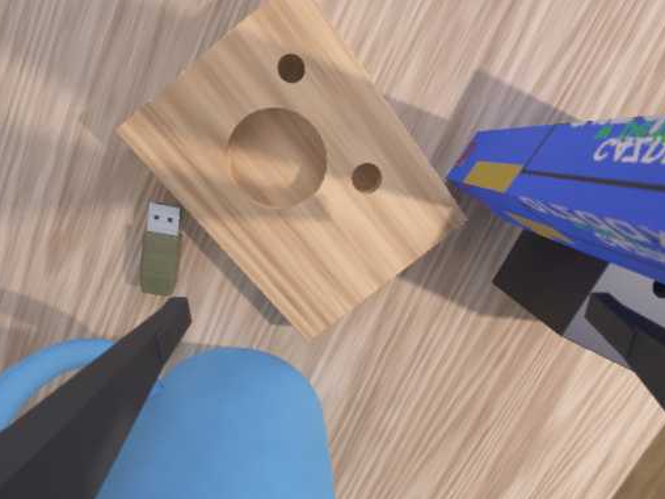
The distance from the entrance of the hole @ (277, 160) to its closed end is 0.01 metres.
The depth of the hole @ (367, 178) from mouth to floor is 0.01 metres.
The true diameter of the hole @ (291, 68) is 0.01 metres.
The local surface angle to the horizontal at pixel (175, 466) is 88 degrees.
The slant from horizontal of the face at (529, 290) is 90 degrees.
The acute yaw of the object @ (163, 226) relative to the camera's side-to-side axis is 79 degrees.
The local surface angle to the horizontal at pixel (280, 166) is 0 degrees.
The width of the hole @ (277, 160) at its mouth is 0.04 metres.
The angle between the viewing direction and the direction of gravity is 15 degrees.
